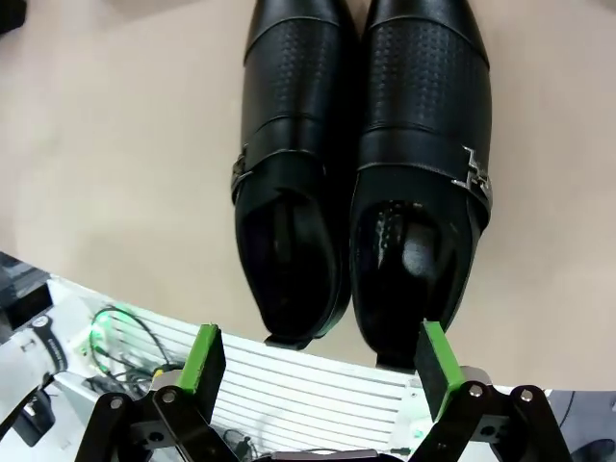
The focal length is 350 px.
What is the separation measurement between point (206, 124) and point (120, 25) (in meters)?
0.16

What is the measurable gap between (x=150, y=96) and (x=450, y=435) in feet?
1.10

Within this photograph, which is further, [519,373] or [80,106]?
[80,106]

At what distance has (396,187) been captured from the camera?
0.493ft

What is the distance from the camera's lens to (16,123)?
37.2 centimetres

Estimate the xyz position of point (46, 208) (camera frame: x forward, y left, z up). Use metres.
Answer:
(0.397, 0.373, 0.042)

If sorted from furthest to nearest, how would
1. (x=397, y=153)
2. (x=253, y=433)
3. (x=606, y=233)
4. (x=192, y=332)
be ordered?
(x=253, y=433), (x=192, y=332), (x=606, y=233), (x=397, y=153)

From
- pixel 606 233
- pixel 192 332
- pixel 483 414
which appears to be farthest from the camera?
pixel 192 332

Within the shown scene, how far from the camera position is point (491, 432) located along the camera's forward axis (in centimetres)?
8.6

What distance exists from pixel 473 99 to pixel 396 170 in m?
0.07

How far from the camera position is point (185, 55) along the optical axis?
26.3 centimetres

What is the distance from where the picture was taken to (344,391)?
506 mm

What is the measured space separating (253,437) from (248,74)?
674 millimetres

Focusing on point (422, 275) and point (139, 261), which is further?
point (139, 261)

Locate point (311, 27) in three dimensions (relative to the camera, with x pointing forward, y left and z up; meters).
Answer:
(0.183, -0.001, 0.126)

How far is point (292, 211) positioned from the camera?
174mm

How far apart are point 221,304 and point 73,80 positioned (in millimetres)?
313

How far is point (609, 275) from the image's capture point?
20.8 centimetres

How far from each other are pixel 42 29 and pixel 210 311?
437 millimetres

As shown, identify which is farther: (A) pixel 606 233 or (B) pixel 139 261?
(B) pixel 139 261

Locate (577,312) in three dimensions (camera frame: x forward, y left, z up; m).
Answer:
(0.227, -0.227, -0.063)

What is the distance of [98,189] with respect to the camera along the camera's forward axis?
0.35 m

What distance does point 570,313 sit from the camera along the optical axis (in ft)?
0.76
